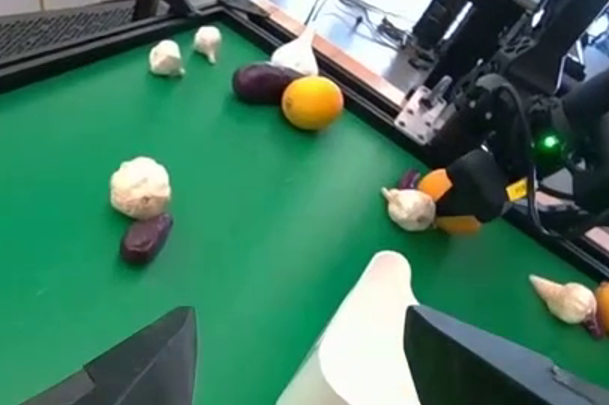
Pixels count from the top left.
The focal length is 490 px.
<question>Considering only straight-line distance, is the whitish garlic-like bulb at (410, 203) within 68 centimeters of the gripper's fingertips? True or false?</question>
<answer>True.</answer>
<question>Please indicate whether the small dark purple vegetable at (147, 233) is to the right or left of the gripper jaws in the image.</question>
<answer>Left.</answer>
<question>In this photo, with respect to the whitish garlic-like bulb at (410, 203), does the garlic bulb at (140, 188) appear left or right?</question>
<answer>Left.</answer>
<question>After a forward step of 10 centimeters, would the gripper's fingertips sit short of the garlic bulb at (140, 188)? True or false?</question>
<answer>True.</answer>
